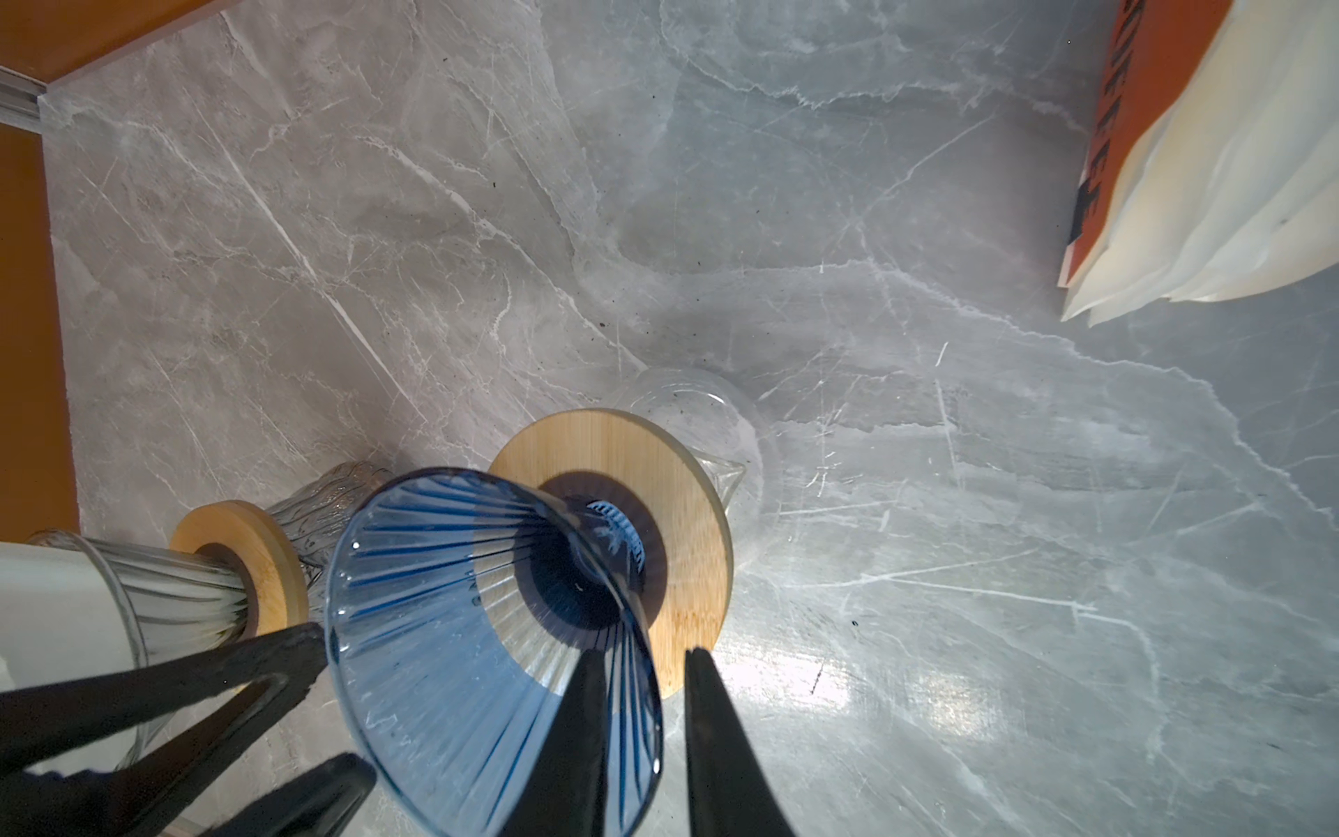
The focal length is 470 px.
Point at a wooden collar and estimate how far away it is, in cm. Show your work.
Location: (681, 508)
Endpoints: (552, 415), (721, 628)
Size in pixels = sqrt((721 - 552)**2 + (628 - 415)**2) = 272 px
Physical size ~ 8.7 cm
Distance from the camera = focal length * physical size / size in pixels = 470 * 8.7 / 272 = 15.0 cm
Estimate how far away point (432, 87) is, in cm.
32.4
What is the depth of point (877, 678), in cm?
25.0
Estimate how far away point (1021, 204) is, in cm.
21.8
